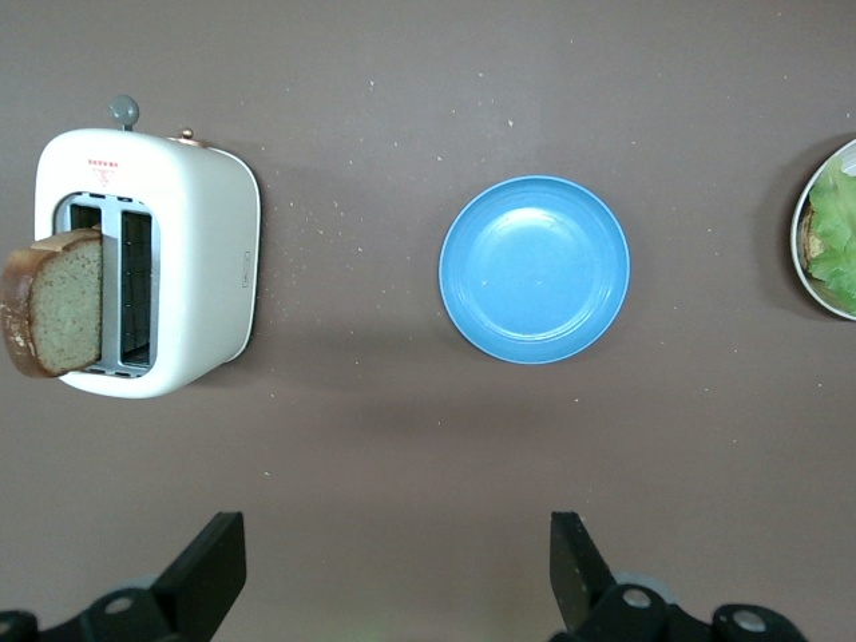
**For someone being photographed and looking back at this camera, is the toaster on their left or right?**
right

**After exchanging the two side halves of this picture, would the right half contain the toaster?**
yes

